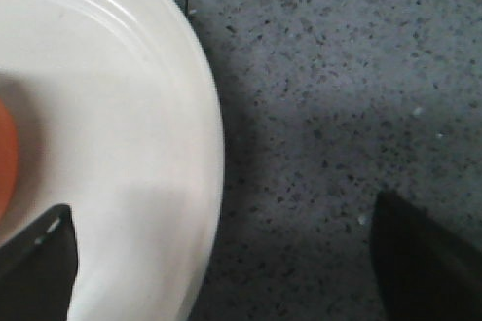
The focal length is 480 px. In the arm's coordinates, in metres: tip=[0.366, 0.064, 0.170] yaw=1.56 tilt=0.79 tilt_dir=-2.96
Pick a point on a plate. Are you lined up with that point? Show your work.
Plate: at (127, 76)
Going straight down, the gripper lands at: (252, 252)
Gap right in the picture ~ -0.042 m
Gap up in the picture ~ 0.064 m
Picture right, in the arm's axes = (cos(yaw), sin(yaw)) = (cos(1.56), sin(1.56)) = (0.011, 1.000)
Picture up, in the arm's axes = (-sin(yaw), cos(yaw)) = (-1.000, 0.011)
Move = gap right * picture right + gap up * picture up = -0.042 * (0.011, 1.000) + 0.064 * (-1.000, 0.011) = (-0.064, -0.041) m
Goal = tip + move = (0.366, 0.064) + (-0.064, -0.041) = (0.302, 0.023) m
Distance to move = sqrt((-0.064)**2 + (-0.041)**2) = 0.076 m
Lined up (within 0.02 m)? 0.076 >= 0.02, so no
